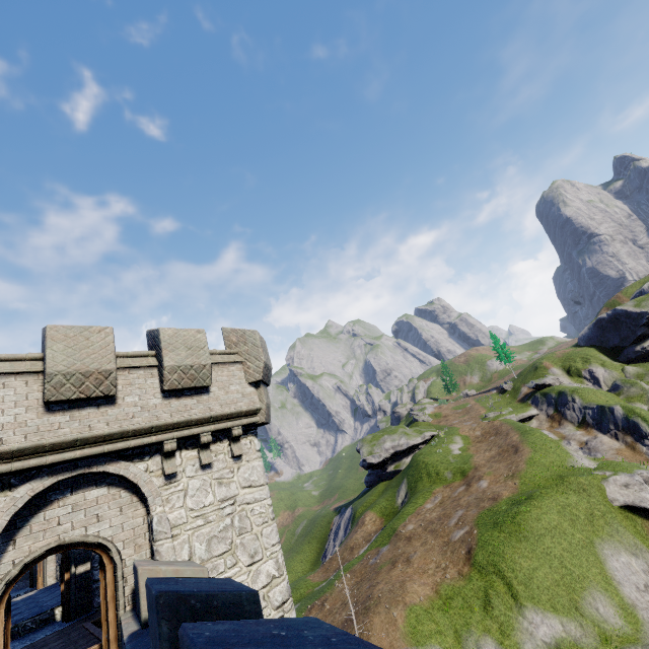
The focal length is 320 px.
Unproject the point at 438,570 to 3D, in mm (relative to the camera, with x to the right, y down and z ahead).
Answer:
(8657, 18661, 24625)

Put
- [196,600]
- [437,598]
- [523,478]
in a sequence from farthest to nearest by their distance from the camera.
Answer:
1. [523,478]
2. [437,598]
3. [196,600]

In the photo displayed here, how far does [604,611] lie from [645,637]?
1756 millimetres

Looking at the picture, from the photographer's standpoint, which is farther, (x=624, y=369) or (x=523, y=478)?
(x=624, y=369)

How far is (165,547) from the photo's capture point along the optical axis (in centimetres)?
785

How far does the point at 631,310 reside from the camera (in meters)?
52.2

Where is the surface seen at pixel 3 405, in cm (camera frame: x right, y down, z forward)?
(-687, 173, 695)

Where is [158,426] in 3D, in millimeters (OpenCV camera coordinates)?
(-4427, 2721, 8664)

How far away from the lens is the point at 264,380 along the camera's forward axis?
11.4 metres

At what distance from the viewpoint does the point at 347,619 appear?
23781 millimetres

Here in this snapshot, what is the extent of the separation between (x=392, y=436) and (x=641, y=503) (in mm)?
33368

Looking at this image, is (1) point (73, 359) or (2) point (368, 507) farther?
(2) point (368, 507)

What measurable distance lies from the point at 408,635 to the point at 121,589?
2140 centimetres

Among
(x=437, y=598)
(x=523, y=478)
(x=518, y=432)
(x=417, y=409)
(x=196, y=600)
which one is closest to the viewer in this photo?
(x=196, y=600)

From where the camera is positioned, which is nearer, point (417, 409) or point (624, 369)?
point (624, 369)

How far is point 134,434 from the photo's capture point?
8289 millimetres

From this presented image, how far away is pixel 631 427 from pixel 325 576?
122ft

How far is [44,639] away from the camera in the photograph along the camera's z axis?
1088cm

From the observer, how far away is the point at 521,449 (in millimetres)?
35188

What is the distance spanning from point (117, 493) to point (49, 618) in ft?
33.7

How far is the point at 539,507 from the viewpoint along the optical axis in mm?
24547

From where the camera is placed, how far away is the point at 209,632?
2.55 meters

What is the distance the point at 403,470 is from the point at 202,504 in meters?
46.3
